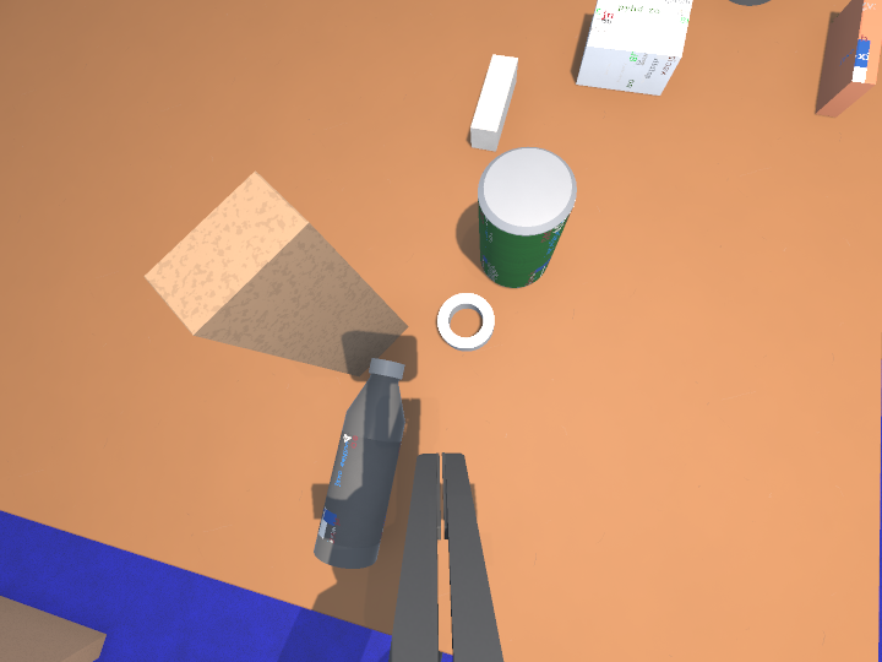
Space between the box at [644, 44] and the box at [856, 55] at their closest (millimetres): 141
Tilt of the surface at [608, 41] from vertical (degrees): 89
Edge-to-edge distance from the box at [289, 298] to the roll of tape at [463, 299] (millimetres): 31
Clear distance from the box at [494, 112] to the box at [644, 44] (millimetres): 63
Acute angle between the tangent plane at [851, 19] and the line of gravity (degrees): 0
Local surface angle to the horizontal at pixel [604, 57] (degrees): 90
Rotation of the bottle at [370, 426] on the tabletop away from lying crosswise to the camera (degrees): 79
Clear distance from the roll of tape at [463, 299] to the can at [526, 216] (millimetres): 23
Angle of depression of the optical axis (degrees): 77
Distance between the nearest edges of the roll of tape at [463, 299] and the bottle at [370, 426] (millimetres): 43
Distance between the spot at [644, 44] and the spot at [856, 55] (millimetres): 178
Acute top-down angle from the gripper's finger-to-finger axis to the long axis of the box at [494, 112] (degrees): 72
